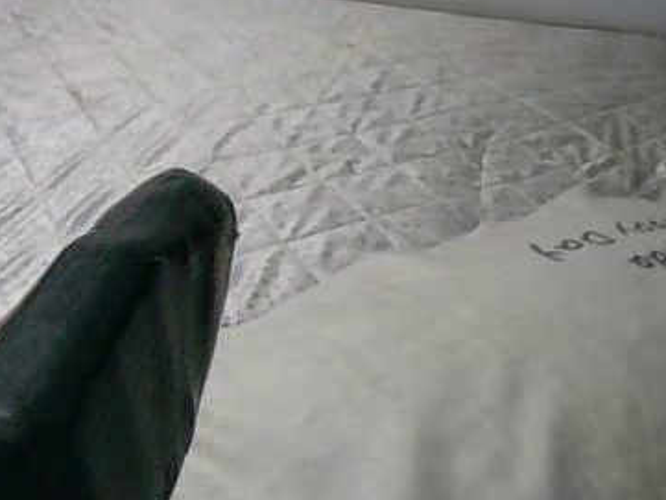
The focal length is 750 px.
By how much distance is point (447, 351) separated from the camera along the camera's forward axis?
1.315ft

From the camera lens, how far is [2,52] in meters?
1.155

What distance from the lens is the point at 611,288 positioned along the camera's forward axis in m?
0.442

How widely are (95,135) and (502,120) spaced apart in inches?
20.42

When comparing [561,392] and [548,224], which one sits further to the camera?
[548,224]

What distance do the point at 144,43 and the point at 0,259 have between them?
22.16 inches

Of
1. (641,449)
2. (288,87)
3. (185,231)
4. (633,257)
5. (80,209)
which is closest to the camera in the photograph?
(185,231)

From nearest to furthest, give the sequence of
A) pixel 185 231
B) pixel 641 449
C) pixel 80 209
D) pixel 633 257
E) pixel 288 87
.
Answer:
pixel 185 231 < pixel 641 449 < pixel 633 257 < pixel 80 209 < pixel 288 87

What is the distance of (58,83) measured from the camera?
1.064m

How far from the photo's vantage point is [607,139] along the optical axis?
3.142 ft

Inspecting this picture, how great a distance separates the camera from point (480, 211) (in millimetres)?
818

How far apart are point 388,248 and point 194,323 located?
675mm

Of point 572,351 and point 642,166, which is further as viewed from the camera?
point 642,166

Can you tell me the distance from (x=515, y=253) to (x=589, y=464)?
0.547 feet

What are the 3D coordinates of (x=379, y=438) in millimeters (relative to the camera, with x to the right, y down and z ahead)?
(22, 87, 358)

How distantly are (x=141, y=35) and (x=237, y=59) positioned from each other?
181 mm

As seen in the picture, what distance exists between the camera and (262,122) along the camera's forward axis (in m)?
0.975

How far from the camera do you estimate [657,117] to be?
100.7 centimetres

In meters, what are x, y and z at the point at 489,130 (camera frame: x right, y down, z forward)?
(0.208, -0.158, 0.973)

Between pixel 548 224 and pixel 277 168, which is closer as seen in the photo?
pixel 548 224

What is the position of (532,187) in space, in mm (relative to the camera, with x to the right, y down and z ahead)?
(234, -73, 859)

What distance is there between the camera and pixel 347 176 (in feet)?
2.859

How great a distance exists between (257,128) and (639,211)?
0.541 m
